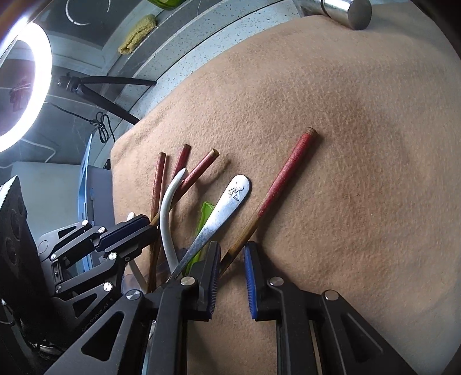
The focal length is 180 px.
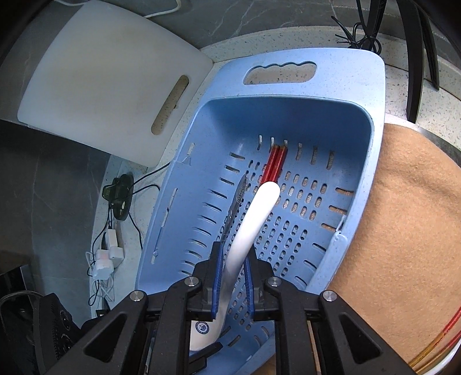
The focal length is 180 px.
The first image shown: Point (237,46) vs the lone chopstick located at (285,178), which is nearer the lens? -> The lone chopstick located at (285,178)
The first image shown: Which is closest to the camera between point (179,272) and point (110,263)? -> Point (110,263)
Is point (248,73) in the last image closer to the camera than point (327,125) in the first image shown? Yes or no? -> No
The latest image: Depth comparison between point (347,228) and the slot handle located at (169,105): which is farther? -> The slot handle located at (169,105)
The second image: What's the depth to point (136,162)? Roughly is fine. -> 326 millimeters
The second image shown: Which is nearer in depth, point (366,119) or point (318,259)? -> Point (366,119)
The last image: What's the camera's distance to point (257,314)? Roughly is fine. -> 62 millimeters
